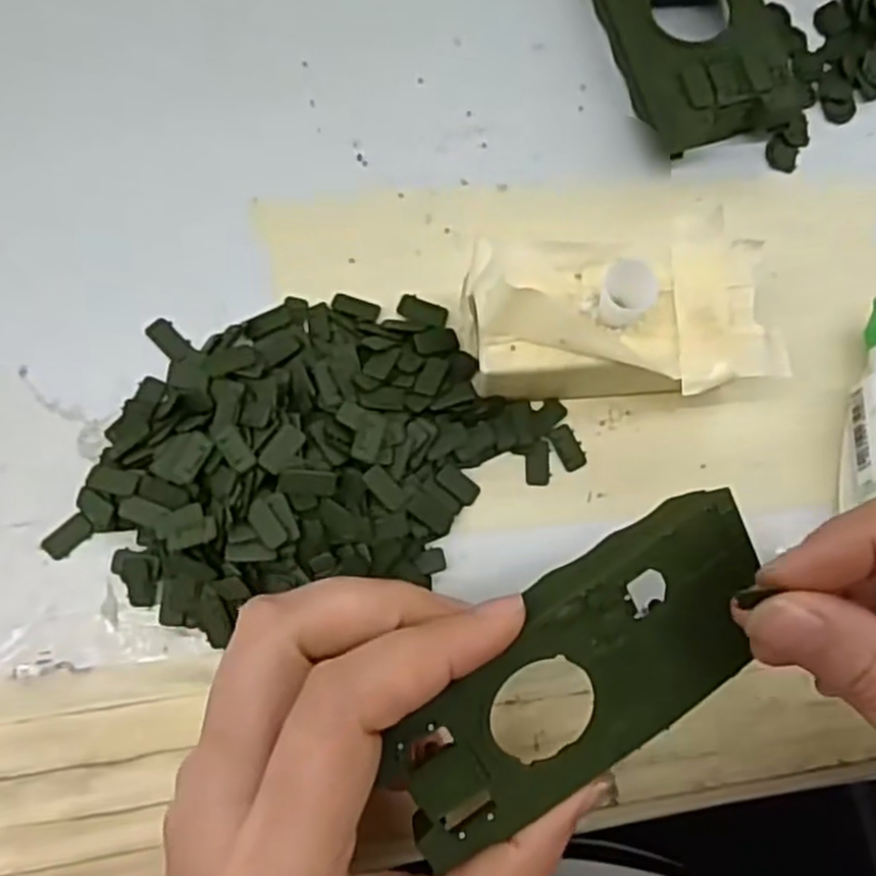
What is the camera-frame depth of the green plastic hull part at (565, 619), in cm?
18.5
